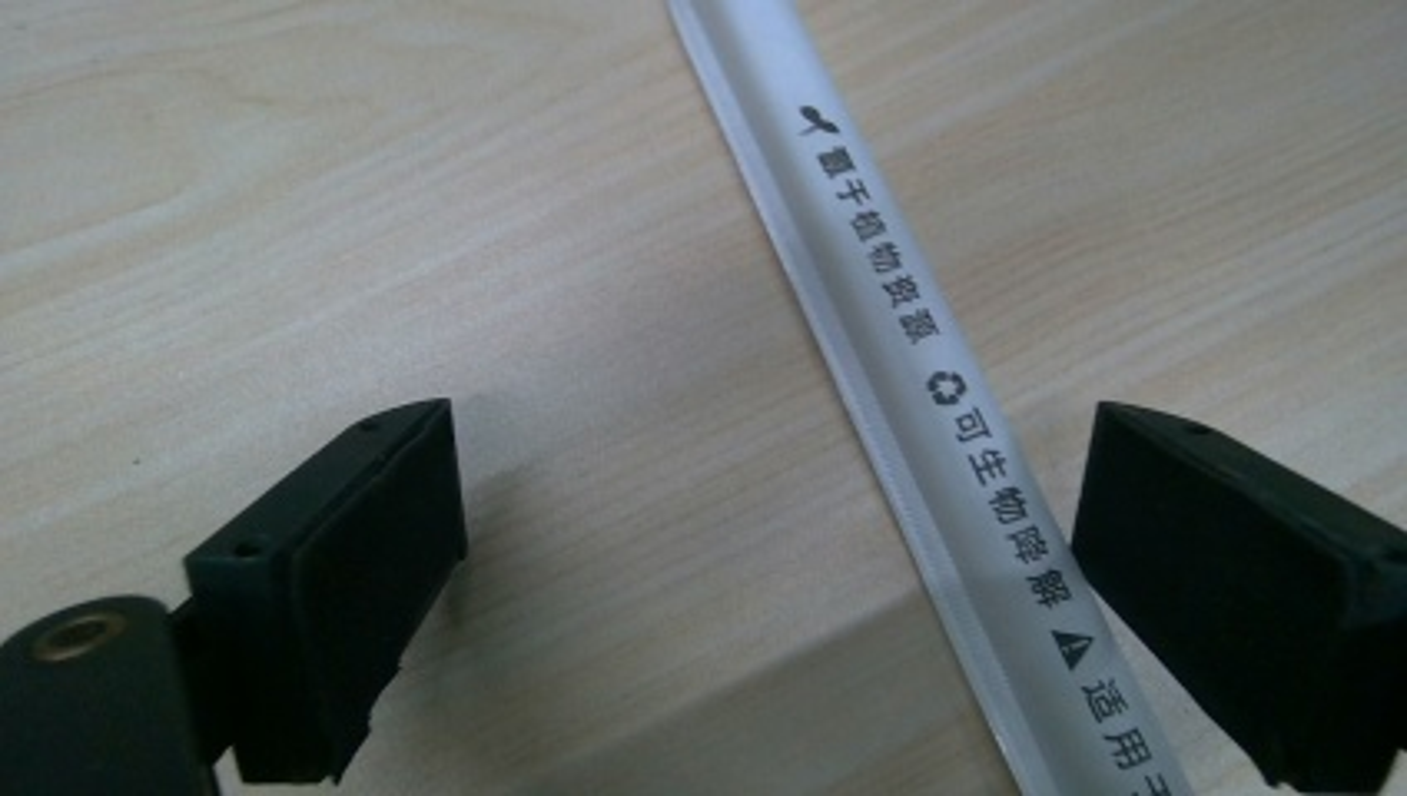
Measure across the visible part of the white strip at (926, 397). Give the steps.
Actual span ≈ 2.1 cm
Opposite edges: (860, 431), (979, 372)
Span in pixels = √((979 - 860)² + (431 - 372)²) = 133 px
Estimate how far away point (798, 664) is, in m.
0.101
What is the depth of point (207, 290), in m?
0.113
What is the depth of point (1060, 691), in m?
0.099
